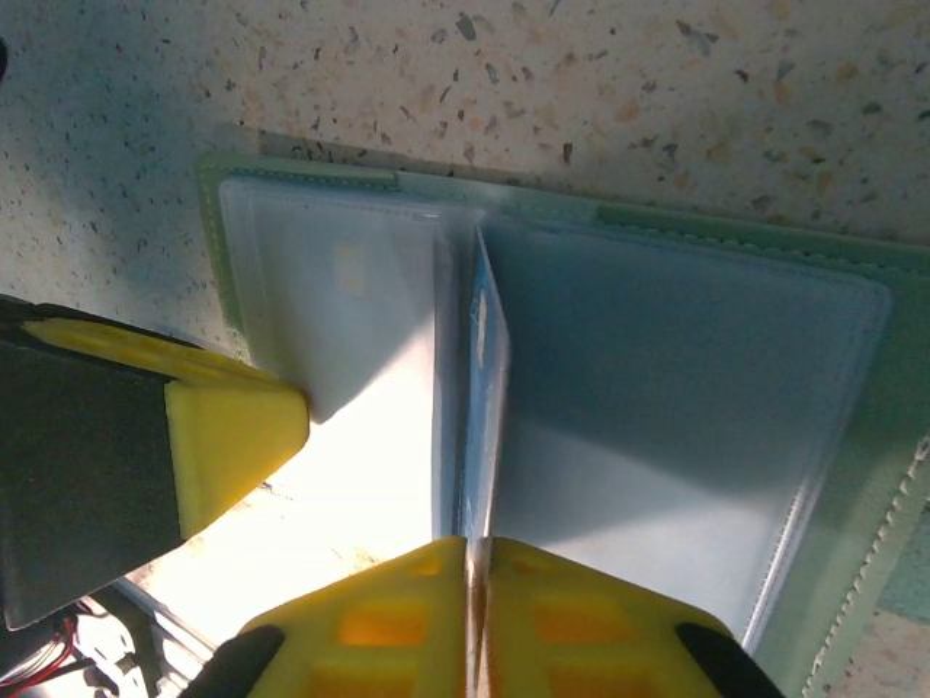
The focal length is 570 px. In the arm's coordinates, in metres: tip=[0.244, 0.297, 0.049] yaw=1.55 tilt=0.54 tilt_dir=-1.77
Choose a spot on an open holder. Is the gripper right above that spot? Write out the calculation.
Open holder: at (858, 480)
Going straight down, the gripper lands at: (558, 466)
Offset right in the picture ≈ 0.051 m
Offset up in the picture ≈ 0.015 m (as if seen from straight overhead; perspective puts the point's pixel below the landing spot)
Picture right, in the arm's axes = (cos(yaw), sin(yaw)) = (cos(1.55), sin(1.55)) = (0.021, 1.000)
Picture up, in the arm's axes = (-sin(yaw), cos(yaw)) = (-1.000, 0.021)
Move = offset right × picture right + offset up × picture up = 0.051 × (0.021, 1.000) + 0.015 × (-1.000, 0.021) = (-0.014, 0.051) m
Goal = tip + move = (0.244, 0.297) + (-0.014, 0.051) = (0.230, 0.348) m
Distance to move = √((-0.014)² + 0.051²) = 0.053 m
Lined up (within 0.02 m)? 0.053 ≥ 0.02, so no
